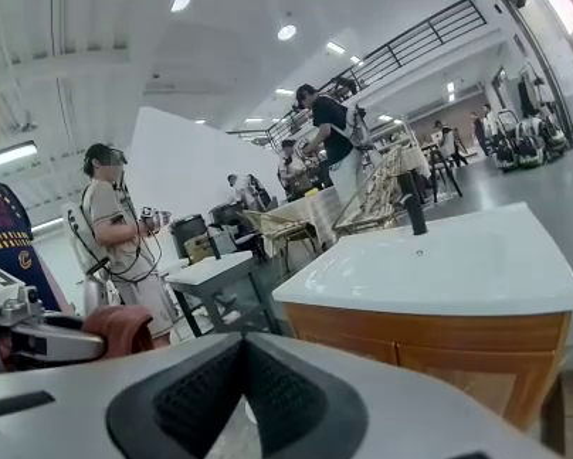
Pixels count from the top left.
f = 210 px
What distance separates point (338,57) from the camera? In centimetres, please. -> ~476.5cm.
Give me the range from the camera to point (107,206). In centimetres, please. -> ~82.9cm.
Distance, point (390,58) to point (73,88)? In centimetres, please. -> ~600.3cm.
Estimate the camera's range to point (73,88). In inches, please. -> ~48.5in.
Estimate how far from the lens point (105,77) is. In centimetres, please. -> ~136.5cm.
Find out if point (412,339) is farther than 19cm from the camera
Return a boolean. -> True
